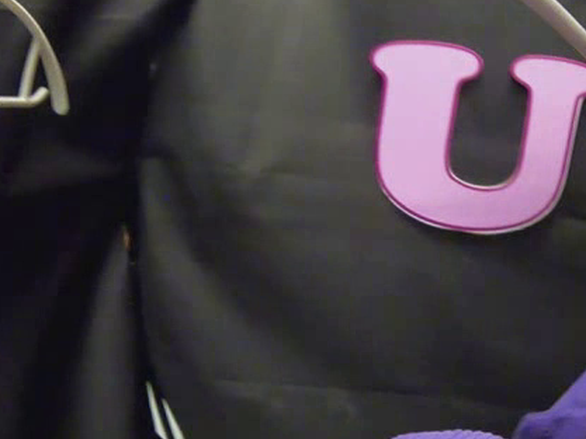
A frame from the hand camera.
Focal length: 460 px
farther from camera: the spot at (135, 93) or the spot at (554, 124)? Answer: The spot at (135, 93)
From the camera's point of view, how much farther is the spot at (312, 320) than the spot at (522, 101)? Answer: Around 11.5 cm
Any idea how far the spot at (522, 101) is from the spot at (236, 25)? Answer: Around 41.9 cm
